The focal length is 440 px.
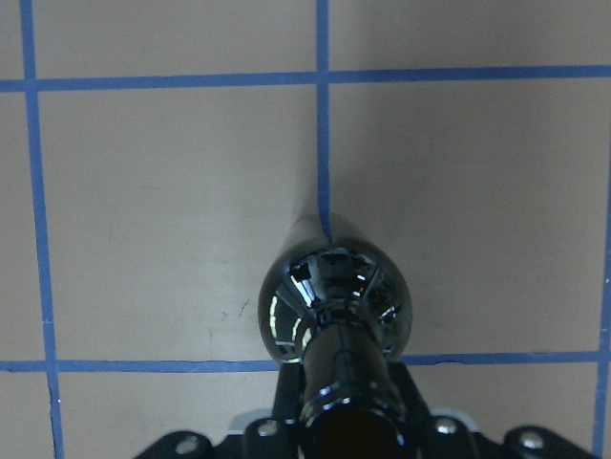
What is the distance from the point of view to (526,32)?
353 millimetres

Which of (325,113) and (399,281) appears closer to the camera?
(399,281)

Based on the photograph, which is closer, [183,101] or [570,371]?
[183,101]

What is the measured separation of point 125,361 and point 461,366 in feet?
0.963

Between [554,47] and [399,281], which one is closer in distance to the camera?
[399,281]

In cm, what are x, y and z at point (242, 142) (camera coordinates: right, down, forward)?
(-5.6, -7.1, 36.4)

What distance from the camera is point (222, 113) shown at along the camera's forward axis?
0.362 metres

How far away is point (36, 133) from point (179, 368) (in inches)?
9.12

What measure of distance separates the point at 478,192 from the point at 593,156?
0.098 m

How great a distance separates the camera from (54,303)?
38.1 centimetres

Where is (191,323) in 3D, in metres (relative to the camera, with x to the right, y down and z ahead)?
(-0.102, 0.082, 0.382)

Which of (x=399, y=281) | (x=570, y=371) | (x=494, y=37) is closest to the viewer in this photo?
(x=399, y=281)

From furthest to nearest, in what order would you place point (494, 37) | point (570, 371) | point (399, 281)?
1. point (570, 371)
2. point (494, 37)
3. point (399, 281)

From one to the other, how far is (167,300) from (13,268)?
13.5 cm

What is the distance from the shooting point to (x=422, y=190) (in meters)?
0.368

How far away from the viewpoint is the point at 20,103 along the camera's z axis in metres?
0.362

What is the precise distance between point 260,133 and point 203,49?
0.263ft

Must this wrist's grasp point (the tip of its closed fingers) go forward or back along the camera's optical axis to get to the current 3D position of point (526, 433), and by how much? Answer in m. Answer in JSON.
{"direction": "back", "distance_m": 0.054}

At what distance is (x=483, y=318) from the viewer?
1.246ft

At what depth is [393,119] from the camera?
36.2 centimetres

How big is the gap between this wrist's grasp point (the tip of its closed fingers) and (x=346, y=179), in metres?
0.230

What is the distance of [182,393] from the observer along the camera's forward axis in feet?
1.275

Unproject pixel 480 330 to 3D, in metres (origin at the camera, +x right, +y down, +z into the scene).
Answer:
(0.148, 0.088, 0.381)

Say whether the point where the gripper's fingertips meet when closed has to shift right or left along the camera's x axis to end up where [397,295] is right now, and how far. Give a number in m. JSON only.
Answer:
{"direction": "right", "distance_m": 0.027}

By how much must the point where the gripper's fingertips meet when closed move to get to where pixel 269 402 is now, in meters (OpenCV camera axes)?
(-0.047, 0.094, 0.229)

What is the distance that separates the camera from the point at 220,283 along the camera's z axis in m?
0.378

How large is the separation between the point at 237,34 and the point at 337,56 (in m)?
0.082
